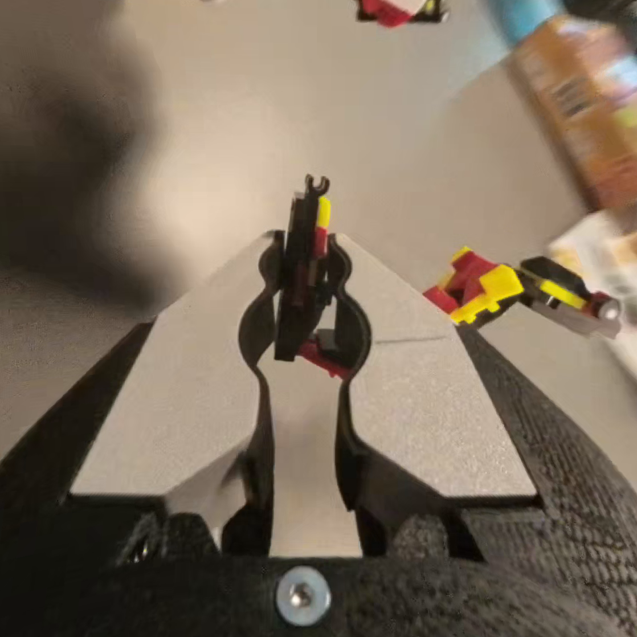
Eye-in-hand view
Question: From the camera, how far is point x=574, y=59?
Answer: 352 millimetres

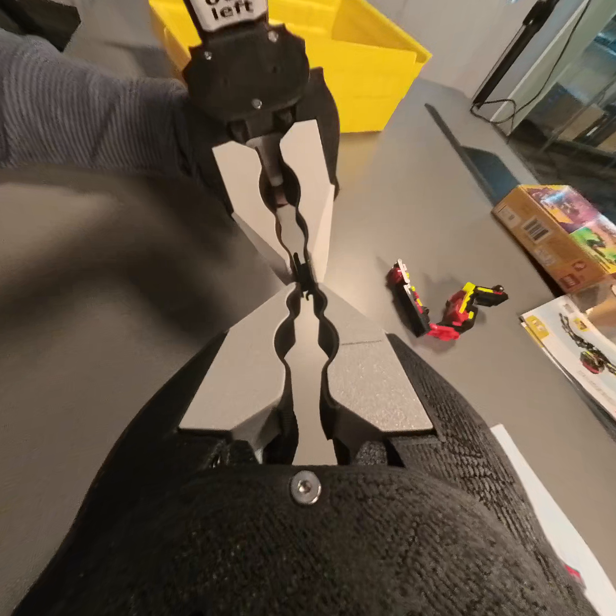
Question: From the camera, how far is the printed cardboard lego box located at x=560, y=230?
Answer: 326 millimetres

